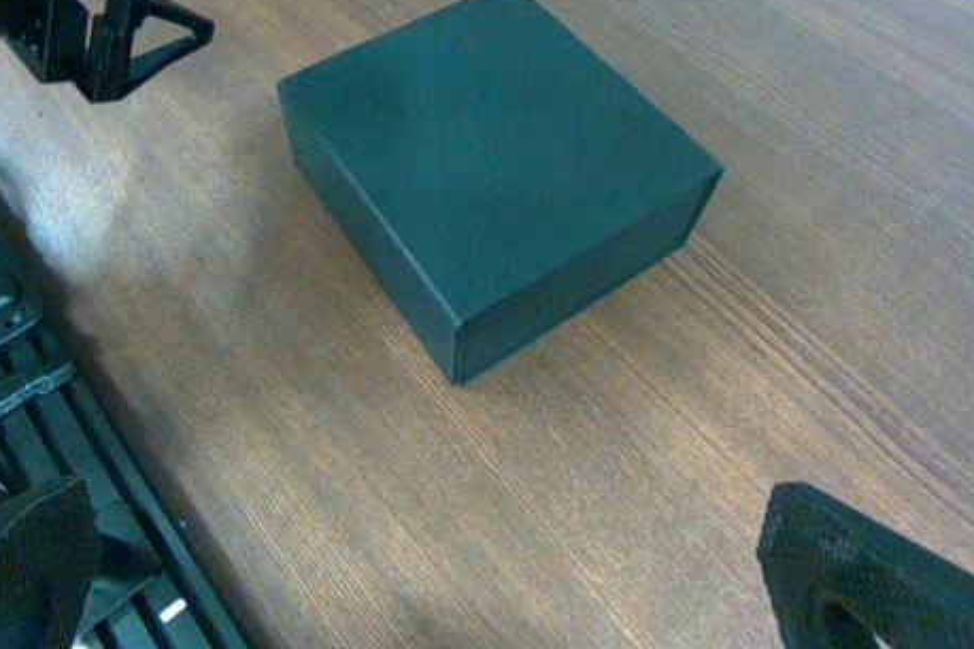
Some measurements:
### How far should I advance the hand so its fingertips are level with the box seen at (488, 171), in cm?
Around 30.4 centimeters.

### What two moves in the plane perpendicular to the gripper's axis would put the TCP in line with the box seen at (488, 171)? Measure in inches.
1.3 inches to the right, 1.7 inches down.

